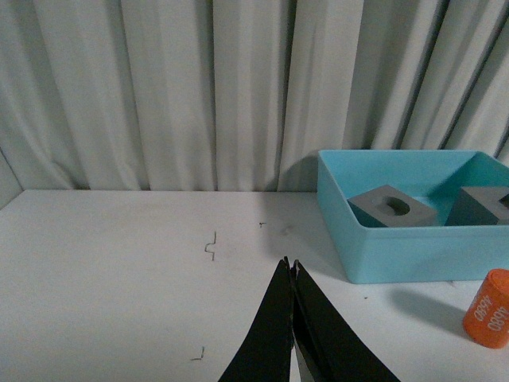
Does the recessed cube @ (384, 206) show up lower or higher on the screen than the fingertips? higher
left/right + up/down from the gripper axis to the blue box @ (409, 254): right 190 mm, down 197 mm
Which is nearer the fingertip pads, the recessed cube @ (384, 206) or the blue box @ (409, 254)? the blue box
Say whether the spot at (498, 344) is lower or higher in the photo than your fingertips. lower
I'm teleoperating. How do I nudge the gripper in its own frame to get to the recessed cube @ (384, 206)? right 189 mm, down 185 mm, forward 330 mm
